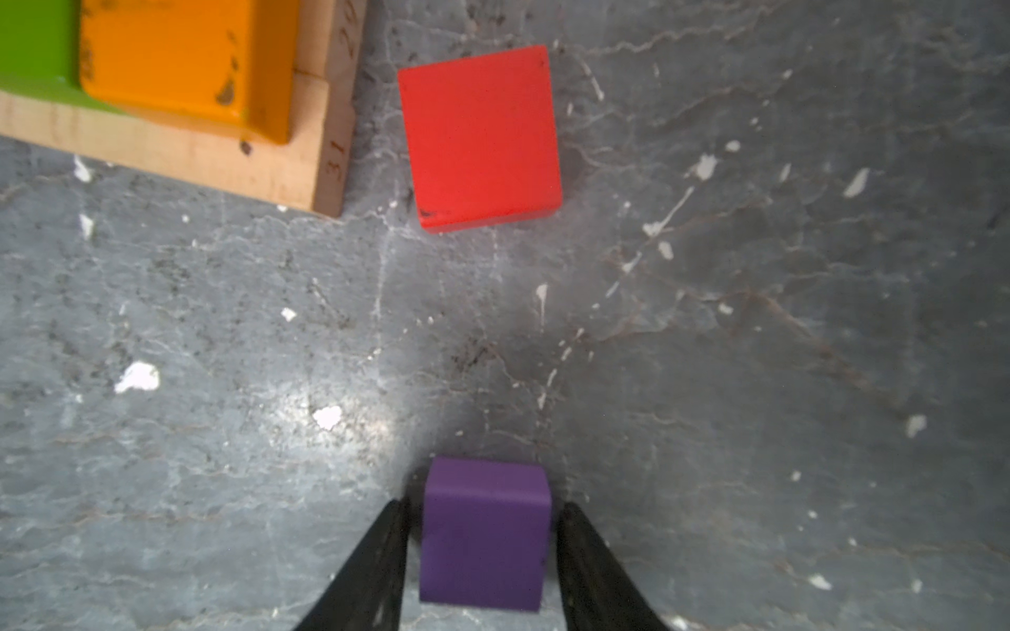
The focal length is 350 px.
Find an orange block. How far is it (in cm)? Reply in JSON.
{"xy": [191, 64], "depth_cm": 5.8}
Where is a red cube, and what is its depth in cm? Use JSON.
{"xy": [478, 106], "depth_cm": 7.1}
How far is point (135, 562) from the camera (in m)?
0.103
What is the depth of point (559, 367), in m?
0.093
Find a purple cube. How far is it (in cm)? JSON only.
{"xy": [485, 529], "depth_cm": 8.3}
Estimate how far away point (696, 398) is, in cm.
9.3
